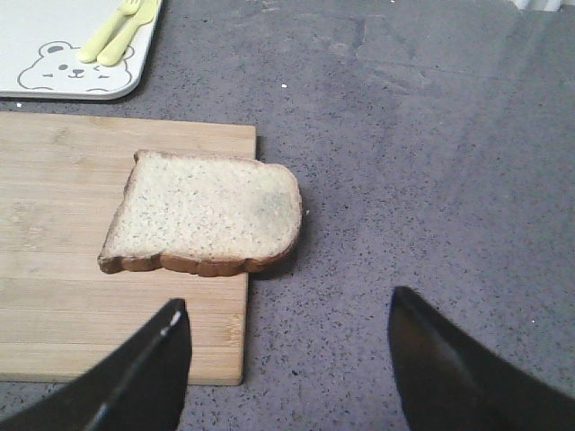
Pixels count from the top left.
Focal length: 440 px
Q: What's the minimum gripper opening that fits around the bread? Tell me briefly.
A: My estimate is 0.136 meters.
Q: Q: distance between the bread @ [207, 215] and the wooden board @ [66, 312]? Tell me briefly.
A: About 0.112 meters, straight-line.
